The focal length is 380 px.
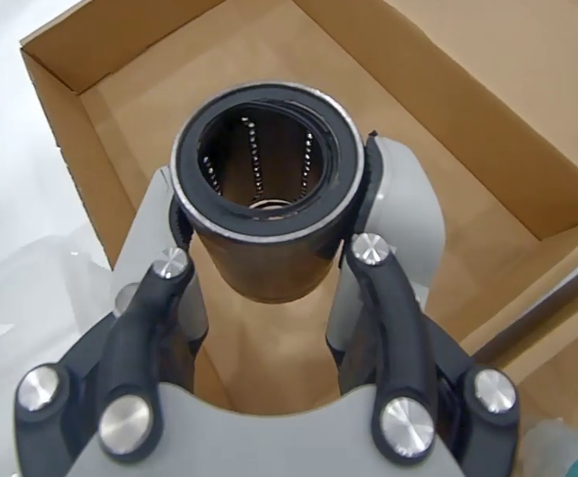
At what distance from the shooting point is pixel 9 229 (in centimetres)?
29.3

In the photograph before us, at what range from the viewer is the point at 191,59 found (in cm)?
29.5

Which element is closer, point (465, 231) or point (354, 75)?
point (465, 231)

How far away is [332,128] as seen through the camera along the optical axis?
0.105 meters

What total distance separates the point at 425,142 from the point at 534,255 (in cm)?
9.4

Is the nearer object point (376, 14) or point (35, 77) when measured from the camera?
point (376, 14)

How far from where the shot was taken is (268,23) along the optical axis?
0.956ft

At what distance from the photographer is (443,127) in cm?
23.3

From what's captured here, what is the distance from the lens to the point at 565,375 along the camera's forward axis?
0.210 meters

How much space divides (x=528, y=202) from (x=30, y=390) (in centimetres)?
23.4

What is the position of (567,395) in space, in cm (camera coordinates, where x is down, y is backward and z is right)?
(8.3, -20.8, 14.7)

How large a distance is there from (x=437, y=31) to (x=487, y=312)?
0.151 m

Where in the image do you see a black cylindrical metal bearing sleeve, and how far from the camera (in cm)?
[265, 229], 9.6 cm

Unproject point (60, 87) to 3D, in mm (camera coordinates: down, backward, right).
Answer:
(-119, -279, -186)

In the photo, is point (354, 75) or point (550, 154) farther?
point (354, 75)

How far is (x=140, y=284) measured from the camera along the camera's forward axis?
88 mm

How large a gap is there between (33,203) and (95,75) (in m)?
0.117

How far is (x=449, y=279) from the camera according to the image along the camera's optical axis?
229 millimetres
